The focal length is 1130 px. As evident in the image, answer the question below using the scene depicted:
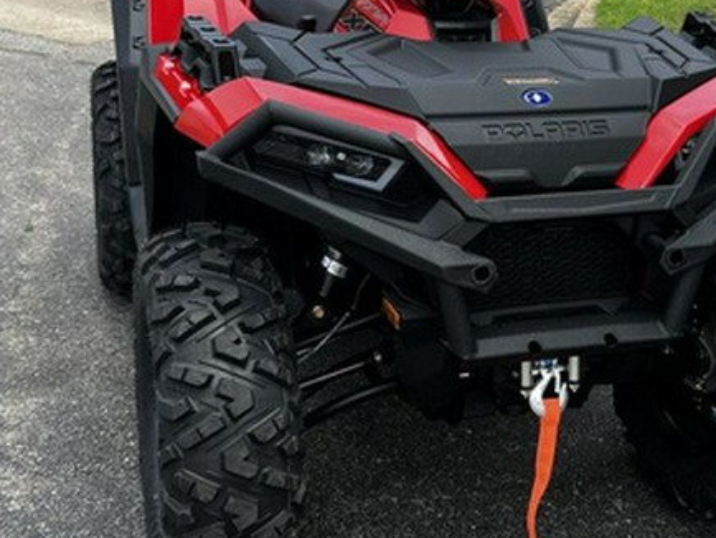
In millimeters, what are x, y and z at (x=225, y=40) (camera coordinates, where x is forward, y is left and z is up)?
(2390, 280, 485)

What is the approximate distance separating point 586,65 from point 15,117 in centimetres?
415

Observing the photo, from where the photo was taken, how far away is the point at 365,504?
2.79 metres

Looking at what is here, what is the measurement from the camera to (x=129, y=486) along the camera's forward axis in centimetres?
287

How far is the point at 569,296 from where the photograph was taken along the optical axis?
2294 millimetres

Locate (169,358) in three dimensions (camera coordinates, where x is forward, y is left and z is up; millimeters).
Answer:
(2248, 365, -172)

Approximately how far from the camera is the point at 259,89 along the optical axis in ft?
7.31

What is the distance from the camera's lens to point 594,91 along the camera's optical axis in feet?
7.34

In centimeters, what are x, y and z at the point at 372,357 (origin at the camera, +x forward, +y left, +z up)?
(254, -3, -20)

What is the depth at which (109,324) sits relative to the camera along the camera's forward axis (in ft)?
12.2

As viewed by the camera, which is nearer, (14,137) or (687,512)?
(687,512)

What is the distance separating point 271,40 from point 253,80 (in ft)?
0.71

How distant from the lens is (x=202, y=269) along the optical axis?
2362 mm

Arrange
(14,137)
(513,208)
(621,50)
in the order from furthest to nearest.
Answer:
1. (14,137)
2. (621,50)
3. (513,208)

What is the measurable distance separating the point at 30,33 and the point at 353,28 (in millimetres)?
5335

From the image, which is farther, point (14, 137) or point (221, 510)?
point (14, 137)

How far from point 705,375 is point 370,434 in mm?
925

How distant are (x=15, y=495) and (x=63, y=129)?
3.23 metres

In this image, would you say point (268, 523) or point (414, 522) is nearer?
point (268, 523)

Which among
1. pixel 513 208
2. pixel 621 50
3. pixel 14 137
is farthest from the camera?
pixel 14 137

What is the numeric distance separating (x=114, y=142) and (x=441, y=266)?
6.55ft

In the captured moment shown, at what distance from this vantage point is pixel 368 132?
210 centimetres

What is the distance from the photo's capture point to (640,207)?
211 centimetres
